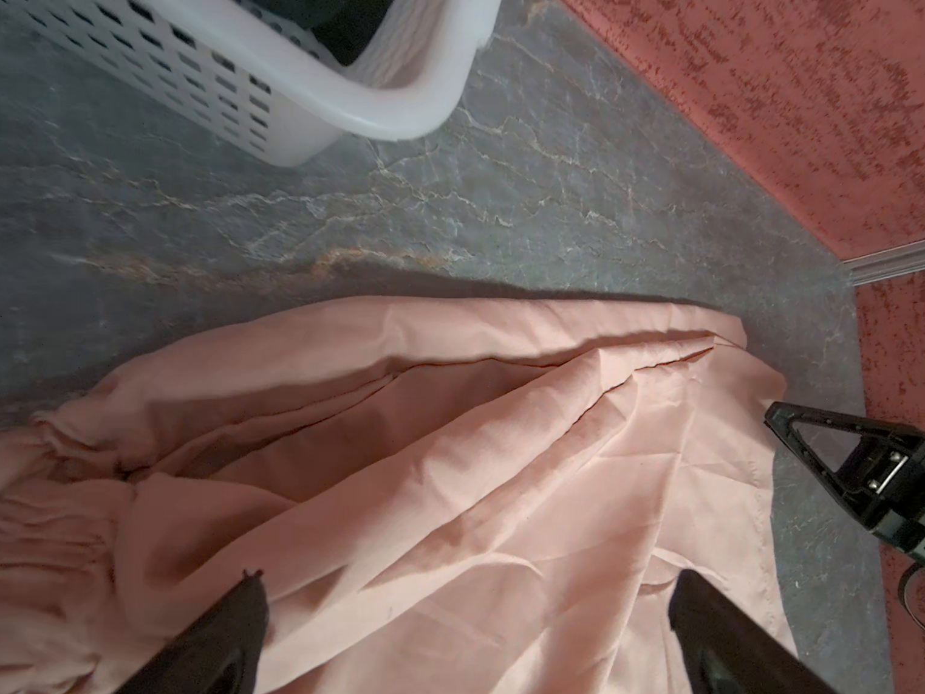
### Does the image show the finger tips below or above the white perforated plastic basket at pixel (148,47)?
Below

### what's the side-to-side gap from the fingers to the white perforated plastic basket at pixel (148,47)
4.0 in to the left

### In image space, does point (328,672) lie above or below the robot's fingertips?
Below

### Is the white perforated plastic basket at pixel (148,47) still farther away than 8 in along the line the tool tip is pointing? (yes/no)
No

